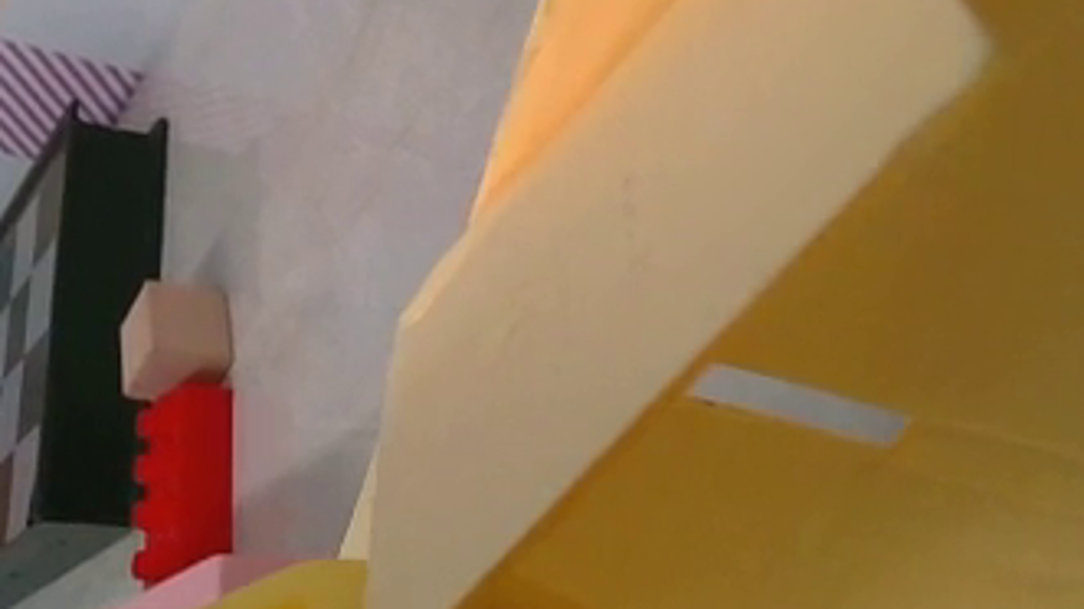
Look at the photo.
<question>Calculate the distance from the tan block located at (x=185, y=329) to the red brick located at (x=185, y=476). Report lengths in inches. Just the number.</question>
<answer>2.0</answer>
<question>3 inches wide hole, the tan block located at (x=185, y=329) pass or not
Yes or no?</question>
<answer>Yes.</answer>
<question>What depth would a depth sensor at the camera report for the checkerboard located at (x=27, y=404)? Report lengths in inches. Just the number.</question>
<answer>21.0</answer>
